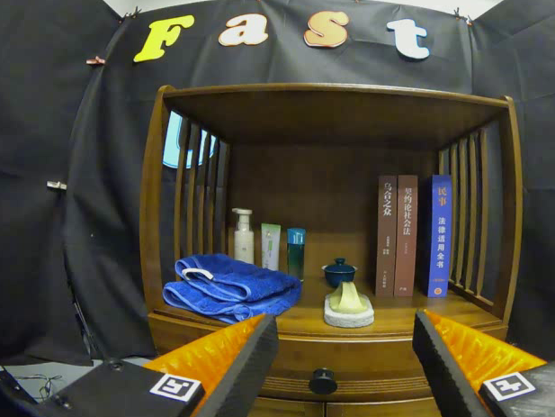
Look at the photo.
Would you say the surface at (138, 176) lies more than 0.48m from where the camera is?
yes

Please give distance of the small dark lidded cup near (339, 272) from the desk near (394, 321). Reply in plain English.
Approximately 0.201m.

am i right that the desk near (394, 321) is further from camera than the small dark lidded cup near (339, 272)
no

Please report the distance between the lens and the surface at (296, 222). Reply in plain English.
Its depth is about 0.729m.

What's the z-distance of the folded blue towel near (229, 287) from the camera? Reply in plain English.
0.443m, roughly.

How far does the surface at (246, 77) lie from the point of view of this shot? Reply in plain English.
Its depth is about 1.116m.

If you stretched a string from the drawer near (323, 369) straight to the folded blue towel near (229, 287), how long would it be? Reply in plain English.
Close to 0.197m.

what's the real distance the surface at (138, 176) to the surface at (453, 341)
Reply in plain English.
Around 1.281m, point to point.

